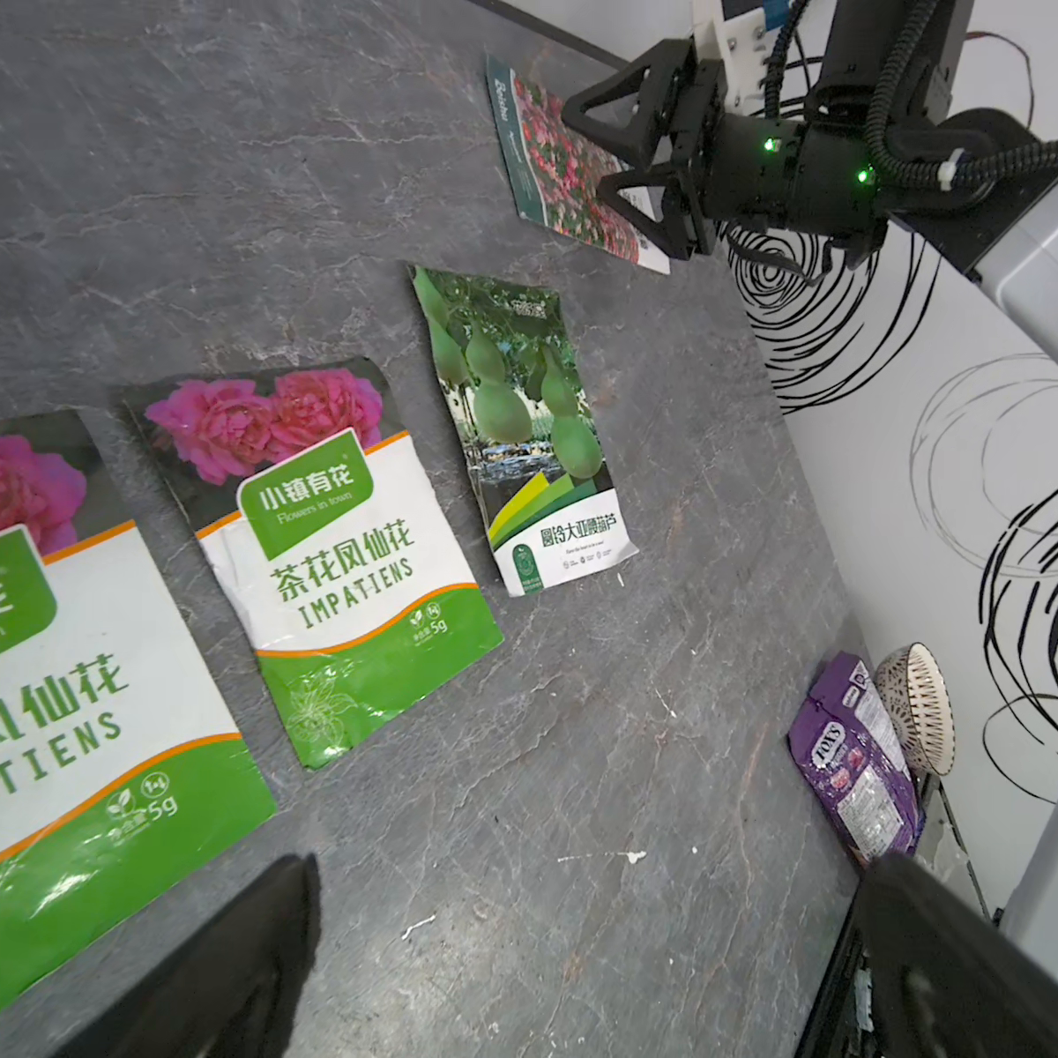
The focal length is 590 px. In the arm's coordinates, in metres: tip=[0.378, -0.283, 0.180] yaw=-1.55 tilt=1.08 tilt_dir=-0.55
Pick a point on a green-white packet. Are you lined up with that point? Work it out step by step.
Green-white packet: pixel (3, 765)
Where the gripper would land if lowered vertically: (247, 822)
Gap right in the picture ≈ -0.068 m
Gap up in the picture ≈ 0.016 m
Picture right, in the arm's axes = (cos(yaw), sin(yaw)) = (cos(-1.55), sin(-1.55)) = (0.021, -1.000)
Picture up, in the arm's axes = (-sin(yaw), cos(yaw)) = (1.000, 0.021)
Move = gap right × picture right + gap up × picture up = -0.068 × (0.021, -1.000) + 0.016 × (1.000, 0.021) = (0.015, 0.068) m
New position = tip + move = (0.378, -0.283) + (0.015, 0.068) = (0.393, -0.215) m
Distance to move = √(0.015² + 0.068²) = 0.070 m
Lined up (within 0.02 m)? 0.070 ≥ 0.02, so no
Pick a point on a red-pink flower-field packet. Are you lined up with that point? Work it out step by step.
Red-pink flower-field packet: pixel (285, 453)
Where the gripper would land if lowered vertically: (247, 822)
Gap right in the picture ≈ -0.010 m, ignoring height (the point only appears right of the landing spot because of the viewpoint)
Gap up in the picture ≈ 0.131 m
Picture right, in the arm's axes = (cos(yaw), sin(yaw)) = (cos(-1.55), sin(-1.55)) = (0.021, -1.000)
Picture up, in the arm's axes = (-sin(yaw), cos(yaw)) = (1.000, 0.021)
Move = gap right × picture right + gap up × picture up = -0.010 × (0.021, -1.000) + 0.131 × (1.000, 0.021) = (0.131, 0.013) m
New position = tip + move = (0.378, -0.283) + (0.131, 0.013) = (0.509, -0.270) m
Distance to move = √(0.131² + 0.013²) = 0.132 m
Lined up (within 0.02 m)? 0.132 ≥ 0.02, so no
